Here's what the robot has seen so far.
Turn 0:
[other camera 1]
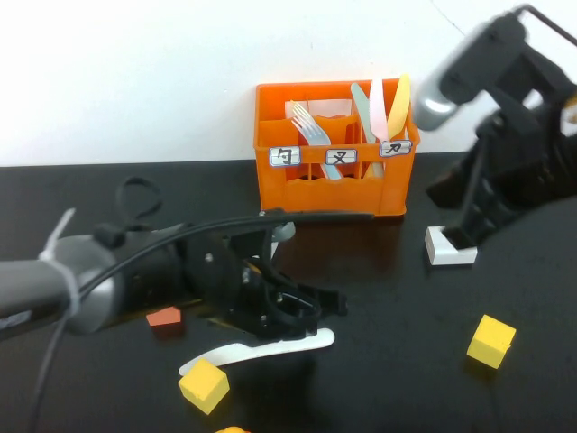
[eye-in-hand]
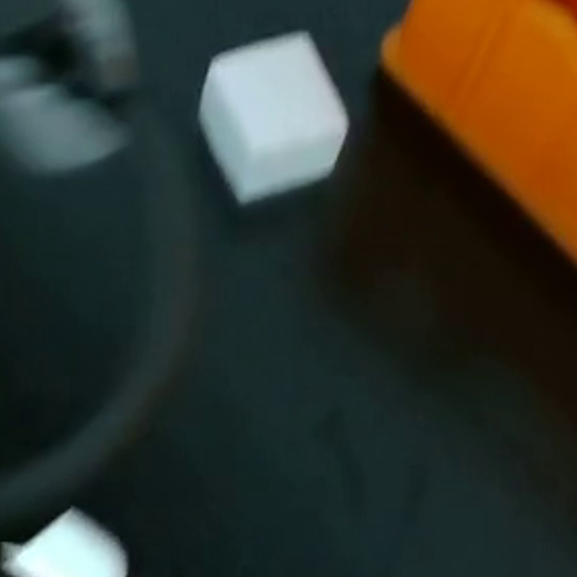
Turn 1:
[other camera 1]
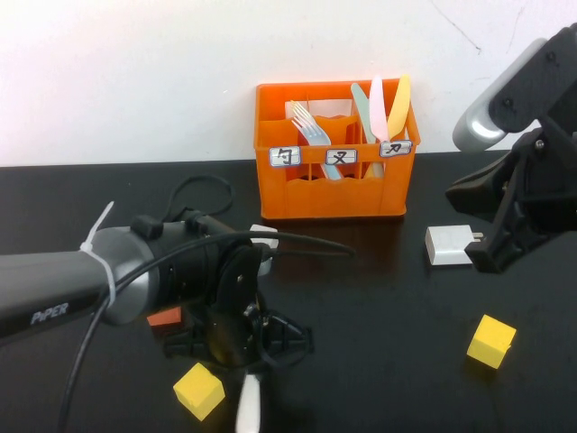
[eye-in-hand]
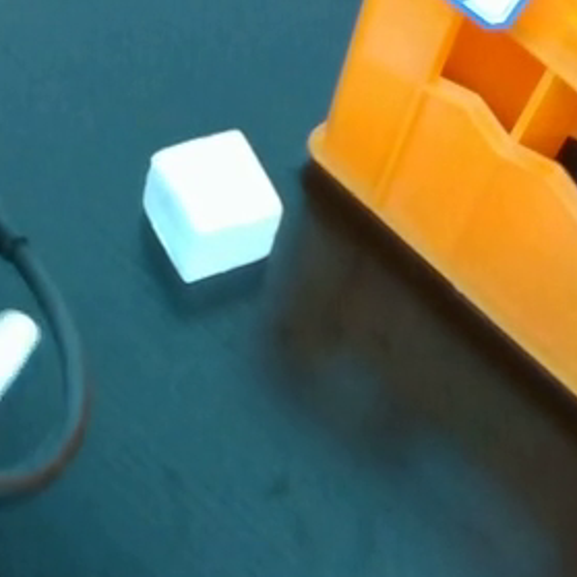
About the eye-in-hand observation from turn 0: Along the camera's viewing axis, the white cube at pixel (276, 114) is 38 cm out.
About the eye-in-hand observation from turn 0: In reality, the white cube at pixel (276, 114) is 4 cm wide.
